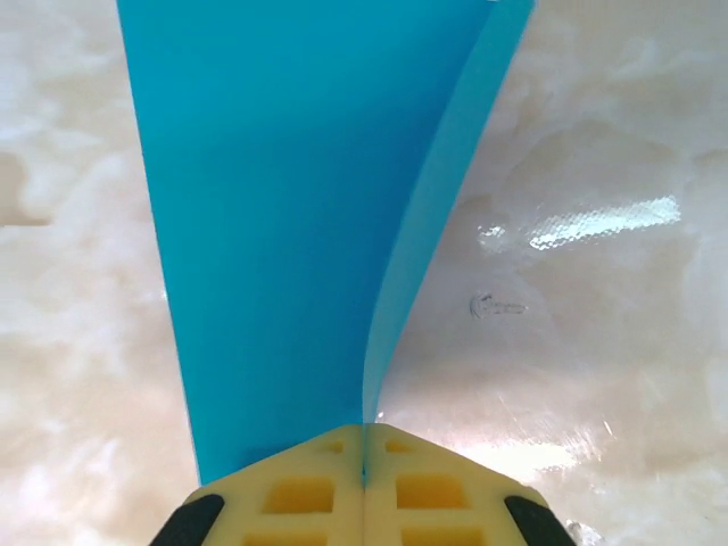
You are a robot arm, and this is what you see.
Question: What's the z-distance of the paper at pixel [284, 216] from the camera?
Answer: about 13.1 cm

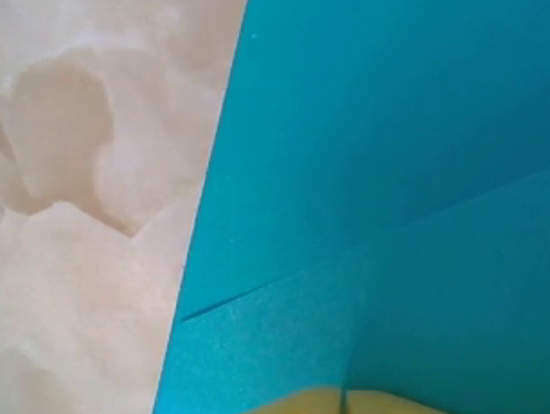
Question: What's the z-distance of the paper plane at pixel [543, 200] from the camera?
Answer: about 7.1 cm

